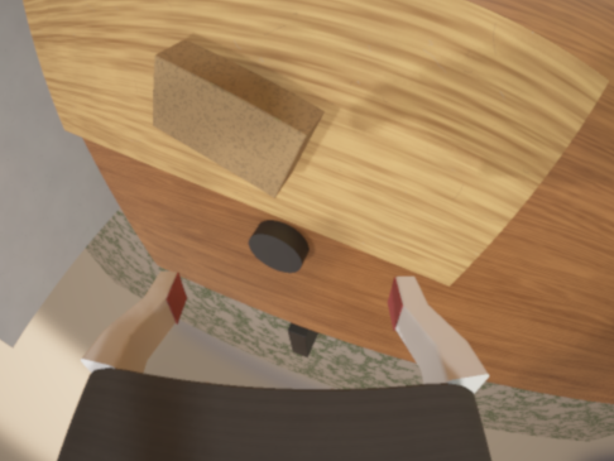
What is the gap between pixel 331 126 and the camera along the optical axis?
203 mm

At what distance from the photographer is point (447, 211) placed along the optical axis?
21.4 centimetres

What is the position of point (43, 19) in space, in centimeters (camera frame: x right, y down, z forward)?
(-28.4, -22.6, 20.5)

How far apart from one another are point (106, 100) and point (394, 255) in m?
0.33

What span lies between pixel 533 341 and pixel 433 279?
0.17 m

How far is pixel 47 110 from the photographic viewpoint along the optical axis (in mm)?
437

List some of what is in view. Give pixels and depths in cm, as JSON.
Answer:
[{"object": "box", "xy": [231, 115], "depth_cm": 18.5}, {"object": "cap", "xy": [279, 246], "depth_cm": 30.2}]

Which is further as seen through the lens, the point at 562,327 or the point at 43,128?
the point at 43,128

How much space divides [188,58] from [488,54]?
0.18m

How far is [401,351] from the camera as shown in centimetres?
42.6

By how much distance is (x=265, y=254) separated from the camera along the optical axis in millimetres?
323

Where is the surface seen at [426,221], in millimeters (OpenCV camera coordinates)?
(90, -7, 230)

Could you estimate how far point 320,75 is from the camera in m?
0.18

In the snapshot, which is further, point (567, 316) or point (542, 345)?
point (542, 345)

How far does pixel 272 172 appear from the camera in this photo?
0.21 meters

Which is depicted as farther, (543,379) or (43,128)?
(43,128)

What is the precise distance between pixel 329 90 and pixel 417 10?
0.07 metres

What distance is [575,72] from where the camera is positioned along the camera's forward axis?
108mm
